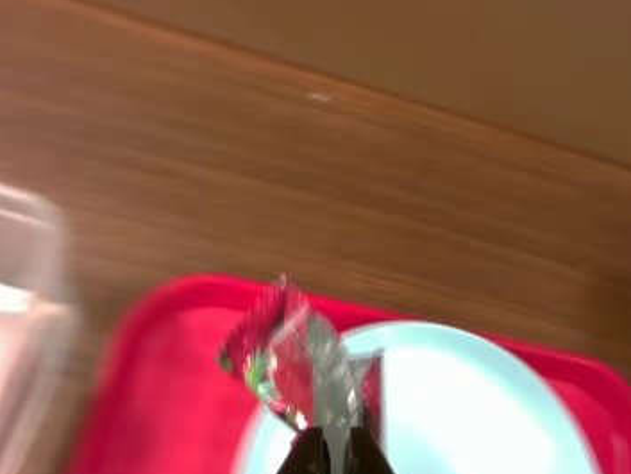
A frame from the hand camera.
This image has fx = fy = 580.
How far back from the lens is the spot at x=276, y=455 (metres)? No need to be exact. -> 0.28 metres
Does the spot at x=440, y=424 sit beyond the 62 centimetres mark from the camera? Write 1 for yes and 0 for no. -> 0
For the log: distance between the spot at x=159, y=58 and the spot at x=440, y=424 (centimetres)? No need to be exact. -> 29 centimetres
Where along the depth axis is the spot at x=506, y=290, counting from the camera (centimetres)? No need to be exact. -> 35 centimetres
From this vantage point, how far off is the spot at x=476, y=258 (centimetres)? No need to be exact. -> 36 centimetres
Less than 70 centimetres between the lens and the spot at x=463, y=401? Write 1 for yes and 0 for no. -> 1
